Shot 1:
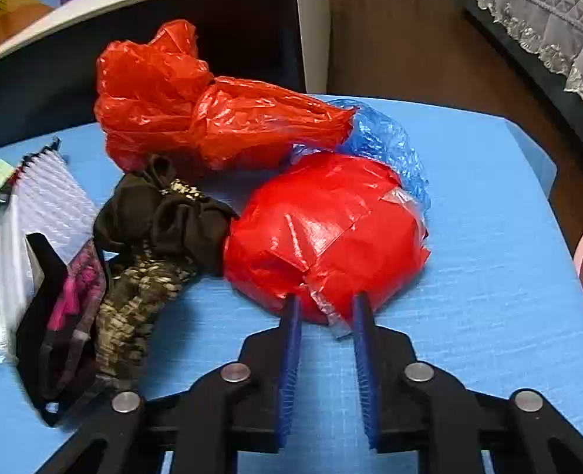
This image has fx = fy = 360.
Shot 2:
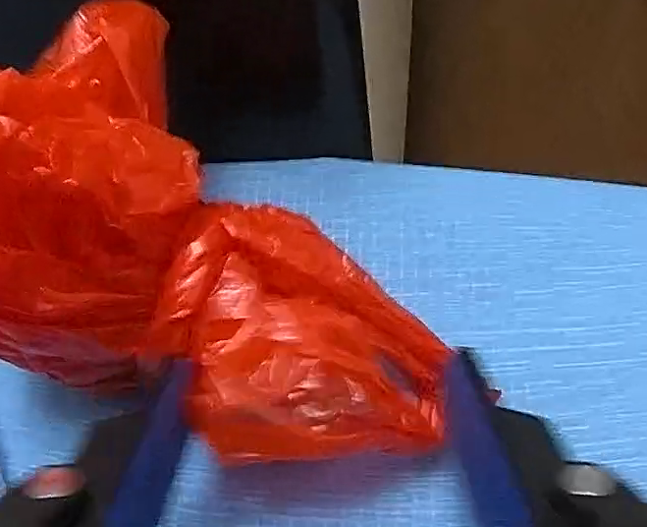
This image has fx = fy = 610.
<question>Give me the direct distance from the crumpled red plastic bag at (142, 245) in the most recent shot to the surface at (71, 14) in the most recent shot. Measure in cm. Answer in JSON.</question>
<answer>{"value_cm": 9.4}</answer>
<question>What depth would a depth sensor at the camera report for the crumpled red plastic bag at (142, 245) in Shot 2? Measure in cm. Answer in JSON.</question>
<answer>{"value_cm": 11.4}</answer>
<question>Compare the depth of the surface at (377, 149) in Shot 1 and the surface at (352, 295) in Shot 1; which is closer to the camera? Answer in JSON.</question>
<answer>{"value": "surface at (352, 295) in Shot 1"}</answer>
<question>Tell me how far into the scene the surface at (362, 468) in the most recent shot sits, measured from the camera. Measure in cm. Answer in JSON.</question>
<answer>{"value_cm": 13.6}</answer>
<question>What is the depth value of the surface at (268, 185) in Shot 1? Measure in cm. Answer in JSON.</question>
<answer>{"value_cm": 15.6}</answer>
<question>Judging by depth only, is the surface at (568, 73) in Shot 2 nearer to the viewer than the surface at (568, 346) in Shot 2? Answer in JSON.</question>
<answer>{"value": false}</answer>
